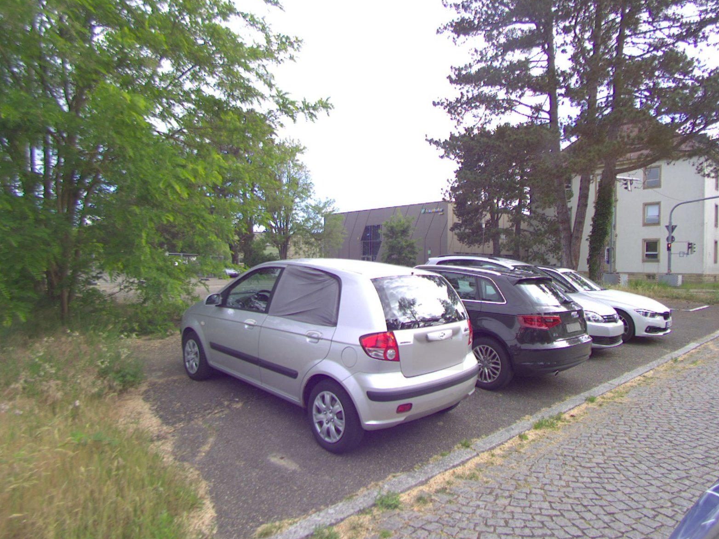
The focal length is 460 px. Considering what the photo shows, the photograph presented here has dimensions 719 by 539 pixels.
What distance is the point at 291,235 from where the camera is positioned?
44595 mm

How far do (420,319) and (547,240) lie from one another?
147 feet

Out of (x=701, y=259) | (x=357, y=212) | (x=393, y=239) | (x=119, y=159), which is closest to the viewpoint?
(x=119, y=159)

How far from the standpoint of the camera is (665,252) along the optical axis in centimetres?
4390

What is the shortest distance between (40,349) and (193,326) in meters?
1.64

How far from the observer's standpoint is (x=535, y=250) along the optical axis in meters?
46.4

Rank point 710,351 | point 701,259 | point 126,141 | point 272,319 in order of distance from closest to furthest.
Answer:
point 272,319 < point 126,141 < point 710,351 < point 701,259

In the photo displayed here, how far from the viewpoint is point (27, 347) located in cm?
562

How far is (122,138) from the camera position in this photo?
4.89 meters

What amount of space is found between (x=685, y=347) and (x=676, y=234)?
41.7 metres

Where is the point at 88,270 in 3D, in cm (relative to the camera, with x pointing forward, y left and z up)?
(656, 392, -2)

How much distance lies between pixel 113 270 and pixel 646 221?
50500mm

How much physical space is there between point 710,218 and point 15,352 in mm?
51523

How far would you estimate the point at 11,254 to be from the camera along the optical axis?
5.23 metres

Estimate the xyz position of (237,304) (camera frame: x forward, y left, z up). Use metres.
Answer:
(5.08, 1.37, -0.38)

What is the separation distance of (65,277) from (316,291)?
5727mm

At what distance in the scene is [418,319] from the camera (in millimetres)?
4214

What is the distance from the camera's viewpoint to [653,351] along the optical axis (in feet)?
27.8

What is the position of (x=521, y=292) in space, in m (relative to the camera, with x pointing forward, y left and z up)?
(5.50, -1.94, -0.26)

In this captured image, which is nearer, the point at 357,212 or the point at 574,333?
the point at 574,333

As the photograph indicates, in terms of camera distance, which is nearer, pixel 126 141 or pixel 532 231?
pixel 126 141

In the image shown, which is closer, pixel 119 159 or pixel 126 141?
pixel 126 141

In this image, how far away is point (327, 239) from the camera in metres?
48.4
